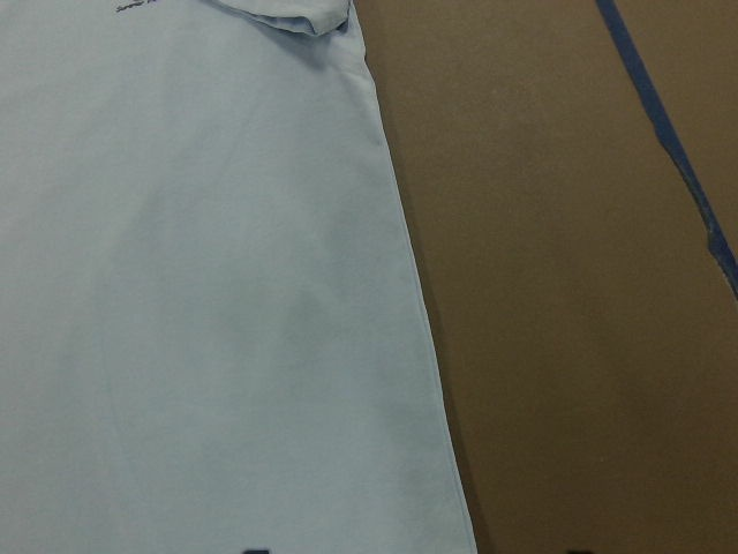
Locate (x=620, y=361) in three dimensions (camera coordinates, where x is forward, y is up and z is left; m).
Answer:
(0.264, -0.043, -0.124)

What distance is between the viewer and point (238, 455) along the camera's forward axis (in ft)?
0.942

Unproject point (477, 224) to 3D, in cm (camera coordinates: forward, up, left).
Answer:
(30.0, 2.9, -6.1)

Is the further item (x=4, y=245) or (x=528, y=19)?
(x=4, y=245)

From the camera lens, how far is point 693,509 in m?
0.240

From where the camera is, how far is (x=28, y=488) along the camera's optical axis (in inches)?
12.02

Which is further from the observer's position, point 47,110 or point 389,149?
point 47,110

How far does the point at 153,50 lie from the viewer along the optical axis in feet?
1.271

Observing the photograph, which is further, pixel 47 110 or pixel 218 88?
pixel 47 110

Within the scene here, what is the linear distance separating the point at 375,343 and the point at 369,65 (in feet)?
0.602

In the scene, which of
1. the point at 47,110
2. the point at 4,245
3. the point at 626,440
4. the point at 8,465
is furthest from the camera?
the point at 47,110

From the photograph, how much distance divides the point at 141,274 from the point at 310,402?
0.137 m

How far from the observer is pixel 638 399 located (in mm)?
257

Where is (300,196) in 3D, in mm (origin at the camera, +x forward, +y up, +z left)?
(327, 48, 43)

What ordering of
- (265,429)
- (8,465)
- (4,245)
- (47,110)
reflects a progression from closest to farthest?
(265,429)
(8,465)
(4,245)
(47,110)

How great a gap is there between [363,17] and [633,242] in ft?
0.747

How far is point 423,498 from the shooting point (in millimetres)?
263

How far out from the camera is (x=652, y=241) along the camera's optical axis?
278 mm

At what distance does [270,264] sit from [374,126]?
10.8 centimetres

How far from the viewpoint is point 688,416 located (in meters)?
0.251

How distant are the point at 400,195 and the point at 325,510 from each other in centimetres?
17.7

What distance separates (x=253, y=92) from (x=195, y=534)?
27.1cm

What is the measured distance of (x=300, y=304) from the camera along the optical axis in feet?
1.003
